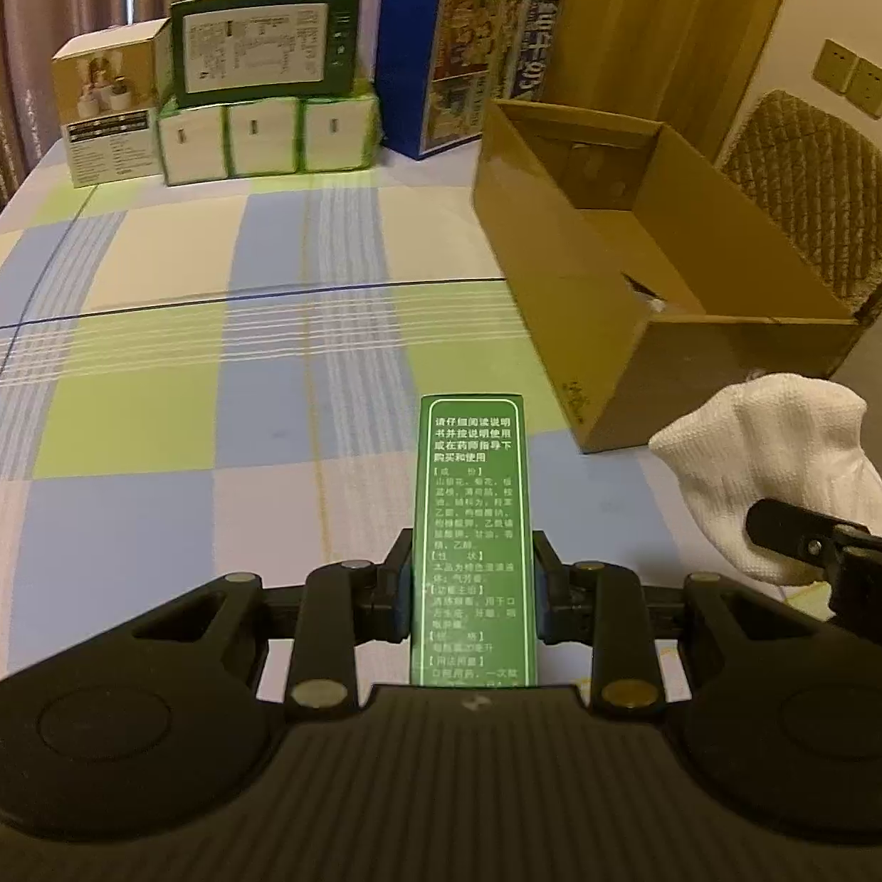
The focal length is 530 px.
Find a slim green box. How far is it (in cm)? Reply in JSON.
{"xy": [475, 633], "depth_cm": 11.5}
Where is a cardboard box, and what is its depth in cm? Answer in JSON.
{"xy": [658, 290], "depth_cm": 52.0}
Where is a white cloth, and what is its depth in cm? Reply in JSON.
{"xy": [784, 438], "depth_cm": 16.9}
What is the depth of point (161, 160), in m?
0.475
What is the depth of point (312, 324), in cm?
41.0
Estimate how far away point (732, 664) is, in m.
0.062
